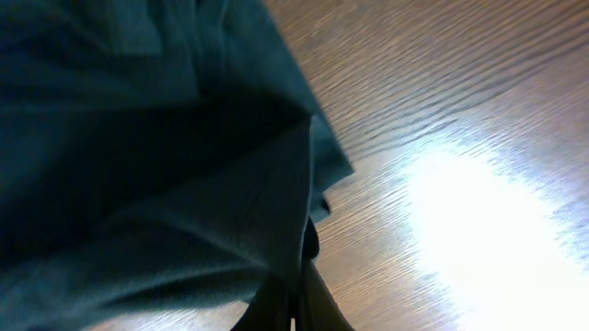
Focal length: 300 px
Query: Report the depth value at pixel (322, 79). I need it in millimeters. Roughly is fine. Answer in a sentence.
Result: The distance between the camera and pixel (322, 79) comes out to 181 millimetres.
Query: Report the depth value at pixel (174, 145). I need it in millimeters. Roughly is fine. Answer in a sentence.
Result: The distance between the camera and pixel (174, 145) comes out to 190 millimetres.
Query: Report the depth value at pixel (307, 146). I need it in millimeters. Roughly is fine. Answer in a sentence.
Result: The distance between the camera and pixel (307, 146) comes out to 189 millimetres.
Query: Report the depth value at pixel (315, 85). I need it in millimeters. Roughly is fine. Answer in a sentence.
Result: The distance between the camera and pixel (315, 85) comes out to 181 millimetres.
Query: Report the depth value at pixel (147, 206). I need it in millimeters. Roughly is fine. Answer in a sentence.
Result: The distance between the camera and pixel (147, 206) comes out to 200 millimetres.
Query: Report the depth value at pixel (87, 290). I need it in millimeters. Roughly is fine. Answer in a sentence.
Result: The distance between the camera and pixel (87, 290) comes out to 213 millimetres.
Query: How far does the camera sit from pixel (156, 269) (millimeters)? Roughly is fine. Tell me briefly.
Result: The z-distance from the camera to pixel (156, 269) is 208 millimetres.
